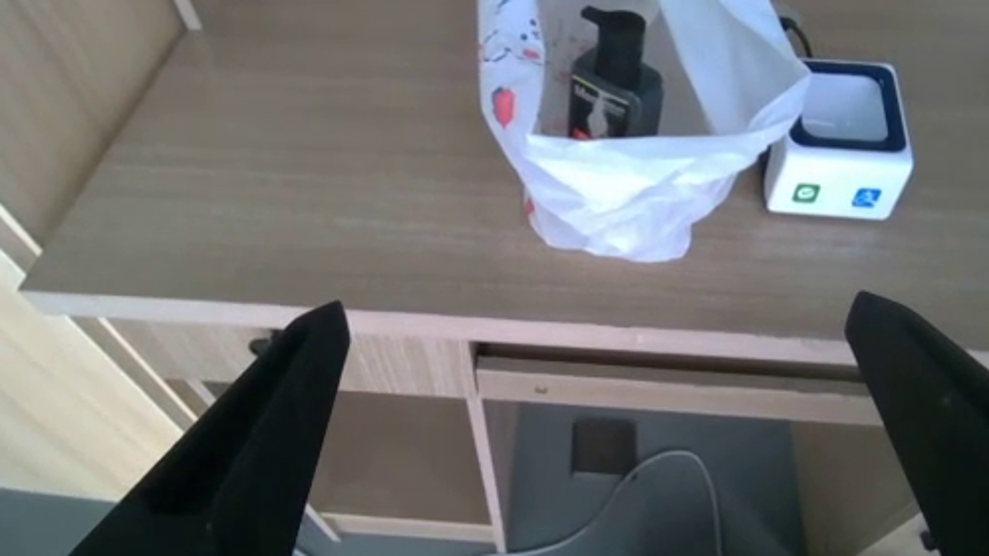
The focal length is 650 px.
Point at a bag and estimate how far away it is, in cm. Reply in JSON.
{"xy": [620, 193], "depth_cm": 38.9}
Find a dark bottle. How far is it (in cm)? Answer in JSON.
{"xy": [616, 84], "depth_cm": 43.3}
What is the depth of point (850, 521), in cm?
93.7
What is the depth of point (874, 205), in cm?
49.0
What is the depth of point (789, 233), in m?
0.500
